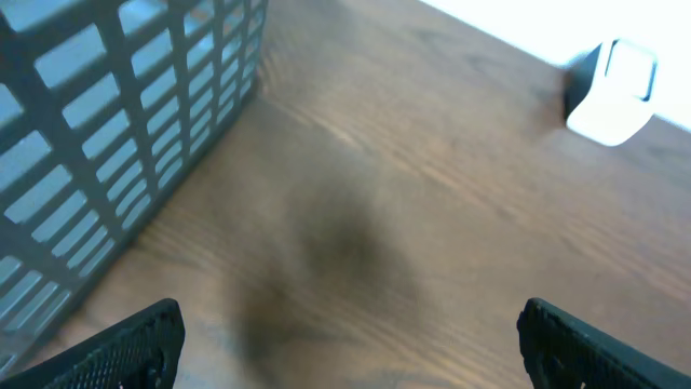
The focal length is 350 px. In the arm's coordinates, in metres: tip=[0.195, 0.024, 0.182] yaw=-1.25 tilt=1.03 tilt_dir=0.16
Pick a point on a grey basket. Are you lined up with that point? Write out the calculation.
Grey basket: pixel (127, 71)
Spot straight below the gripper: (275, 375)
Offset right in the picture ≈ -0.094 m
Offset up in the picture ≈ 0.105 m
Picture right, in the arm's axes = (cos(yaw), sin(yaw)) = (cos(-1.25), sin(-1.25)) = (0.315, -0.949)
Picture up, in the arm's axes = (-sin(yaw), cos(yaw)) = (0.949, 0.315)
Move = offset right × picture right + offset up × picture up = -0.094 × (0.315, -0.949) + 0.105 × (0.949, 0.315) = (0.070, 0.122) m
New position = tip + move = (0.195, 0.024) + (0.070, 0.122) = (0.265, 0.146) m
Length of the move = √(0.070² + 0.122²) = 0.141 m
Lined up (within 0.02 m)? 0.141 ≥ 0.02, so no
